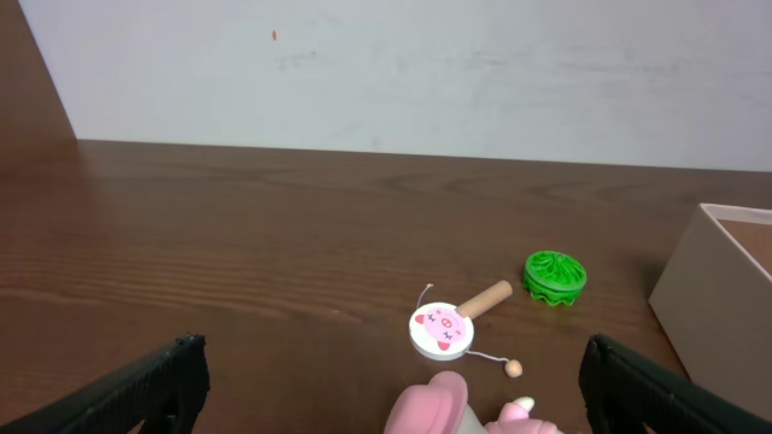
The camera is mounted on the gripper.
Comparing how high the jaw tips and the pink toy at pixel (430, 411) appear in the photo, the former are higher.
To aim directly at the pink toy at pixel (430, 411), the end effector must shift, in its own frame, down.
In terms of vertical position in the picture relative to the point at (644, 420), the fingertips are further up.
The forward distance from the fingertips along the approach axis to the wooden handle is 203 mm.
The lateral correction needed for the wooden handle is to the right.
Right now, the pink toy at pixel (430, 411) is 126 mm from the gripper tips.
